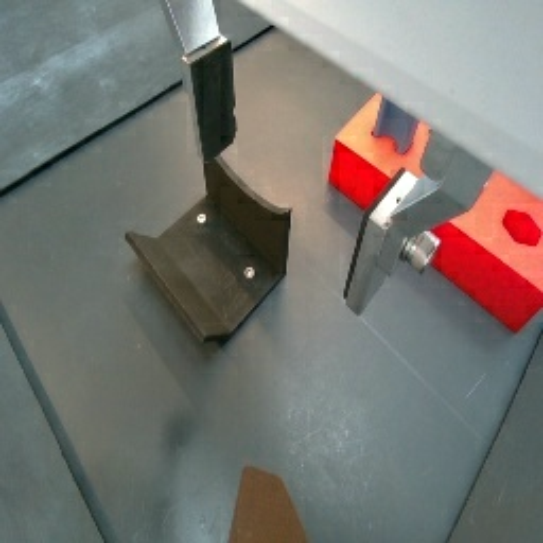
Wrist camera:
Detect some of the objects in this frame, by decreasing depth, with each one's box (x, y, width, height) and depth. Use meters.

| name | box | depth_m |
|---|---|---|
| black plastic bracket | [125, 159, 166, 182] | 0.343 |
| red block | [329, 95, 214, 236] | 0.299 |

